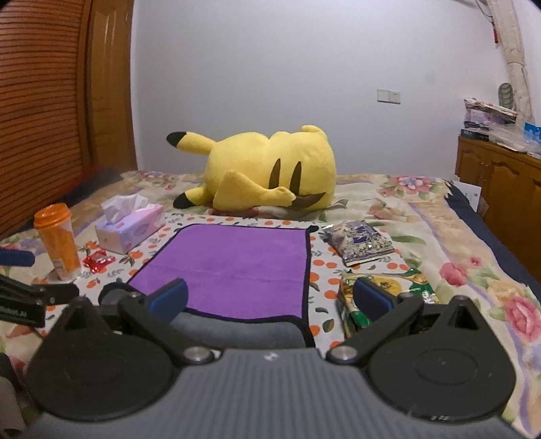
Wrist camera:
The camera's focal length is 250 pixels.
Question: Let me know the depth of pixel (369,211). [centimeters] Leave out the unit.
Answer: 72.2

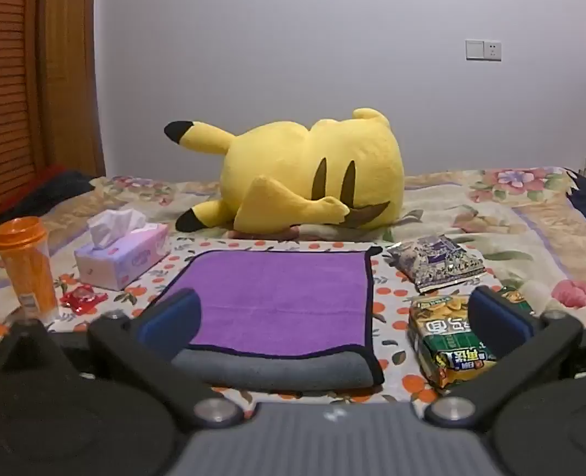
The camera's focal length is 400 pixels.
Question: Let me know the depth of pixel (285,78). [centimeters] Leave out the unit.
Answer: 179.2

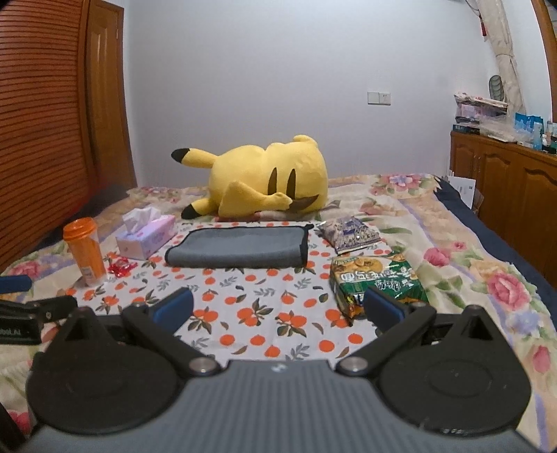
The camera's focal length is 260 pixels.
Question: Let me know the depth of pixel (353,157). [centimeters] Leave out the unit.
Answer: 177.8

